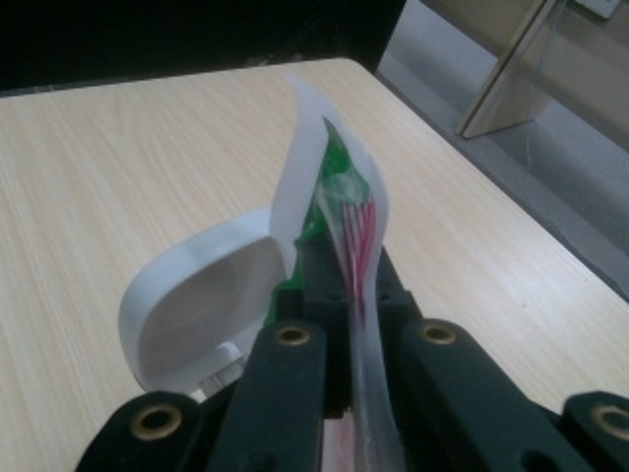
> From the camera, how far is the point at <77, 40>? Reply in plain English.
76.6 cm from the camera.
> From the camera's viewpoint, is the point at <443, 67> closer in than the point at <364, 58>? Answer yes or no.
No
> Tell me how much more distant the point at <496, 128> is than the point at <482, 203>. Reply in plain English.
By about 144.6 cm.
> distance from camera to the point at <146, 301>? Reply in plain English.
Approximately 11.2 cm.
